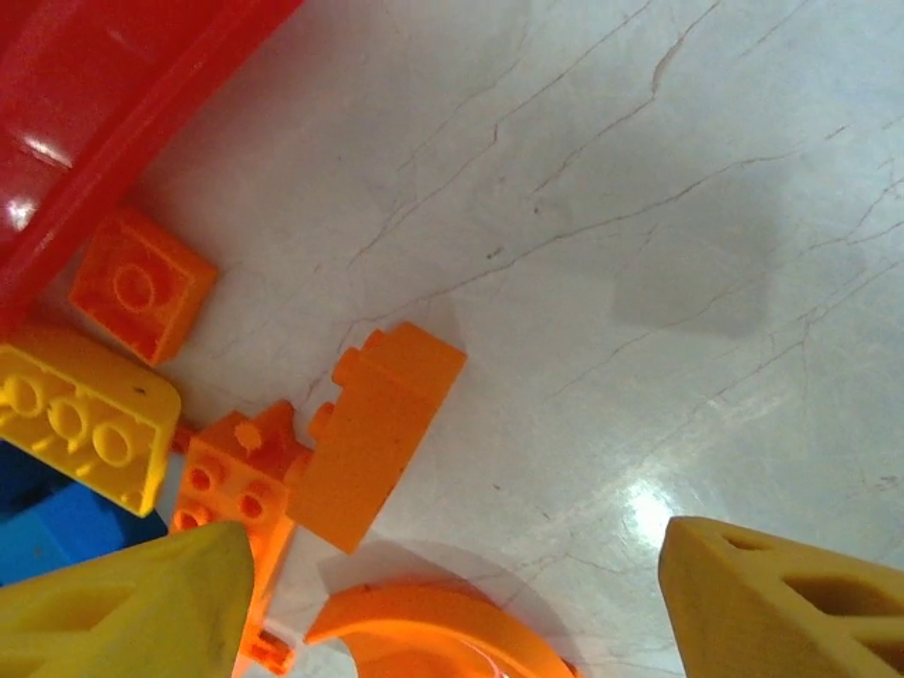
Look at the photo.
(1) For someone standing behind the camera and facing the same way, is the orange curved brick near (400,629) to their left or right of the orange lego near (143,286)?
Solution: Right
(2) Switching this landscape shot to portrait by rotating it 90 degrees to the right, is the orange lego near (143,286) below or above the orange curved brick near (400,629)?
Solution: Above
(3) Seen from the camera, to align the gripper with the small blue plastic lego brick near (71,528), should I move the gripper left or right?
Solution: Left
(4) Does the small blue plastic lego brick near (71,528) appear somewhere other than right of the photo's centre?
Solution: Yes
